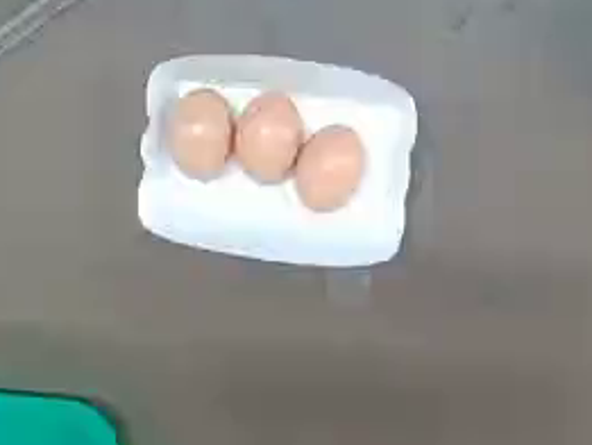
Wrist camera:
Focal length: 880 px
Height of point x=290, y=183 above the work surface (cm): 1.6
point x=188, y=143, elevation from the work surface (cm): 3.9
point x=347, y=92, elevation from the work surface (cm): 1.6
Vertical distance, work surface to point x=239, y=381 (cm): 0.0
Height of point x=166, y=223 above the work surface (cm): 1.6
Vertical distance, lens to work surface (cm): 58.6
